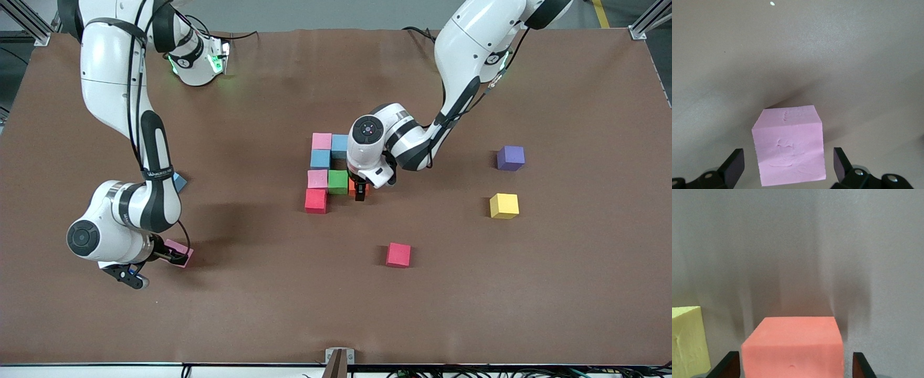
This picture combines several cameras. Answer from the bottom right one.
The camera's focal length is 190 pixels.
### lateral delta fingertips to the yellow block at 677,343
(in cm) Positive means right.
-8.7

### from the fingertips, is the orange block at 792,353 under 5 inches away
yes

